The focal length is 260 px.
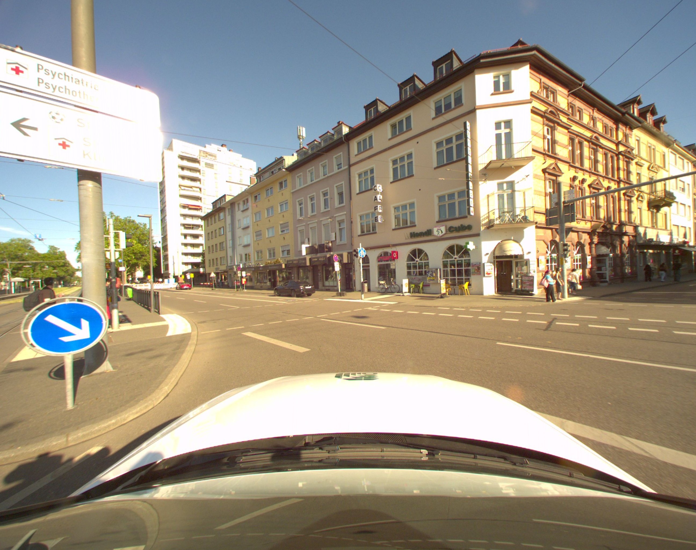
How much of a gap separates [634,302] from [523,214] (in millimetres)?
6919

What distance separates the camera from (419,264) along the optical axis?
65.7 ft

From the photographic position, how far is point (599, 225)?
20.0 m

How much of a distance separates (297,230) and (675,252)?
43.8 m

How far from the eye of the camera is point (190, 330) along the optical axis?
7136 mm

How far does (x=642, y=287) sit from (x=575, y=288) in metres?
6.89

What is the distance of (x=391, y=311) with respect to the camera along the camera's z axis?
10.6 m

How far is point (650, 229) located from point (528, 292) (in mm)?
23168

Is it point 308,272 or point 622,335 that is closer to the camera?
point 622,335

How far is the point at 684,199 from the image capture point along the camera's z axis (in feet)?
108

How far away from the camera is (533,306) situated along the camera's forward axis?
1096cm

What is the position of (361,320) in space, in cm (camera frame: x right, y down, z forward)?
(27, 153, 864)

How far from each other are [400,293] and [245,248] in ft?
105

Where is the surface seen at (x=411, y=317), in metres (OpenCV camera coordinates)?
(2.04, 1.49, 9.03)

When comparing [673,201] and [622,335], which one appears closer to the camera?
[622,335]

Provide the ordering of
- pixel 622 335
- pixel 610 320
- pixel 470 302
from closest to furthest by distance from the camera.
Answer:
pixel 622 335 → pixel 610 320 → pixel 470 302

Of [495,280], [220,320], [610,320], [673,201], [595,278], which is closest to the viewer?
[610,320]

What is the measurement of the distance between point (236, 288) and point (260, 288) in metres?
3.63

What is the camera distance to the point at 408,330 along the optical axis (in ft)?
22.3

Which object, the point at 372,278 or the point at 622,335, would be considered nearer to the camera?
the point at 622,335

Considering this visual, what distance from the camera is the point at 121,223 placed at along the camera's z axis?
87.5ft

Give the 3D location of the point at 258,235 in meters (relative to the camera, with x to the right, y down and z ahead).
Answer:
(-13.68, -5.38, 37.78)

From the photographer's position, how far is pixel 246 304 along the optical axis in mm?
15286
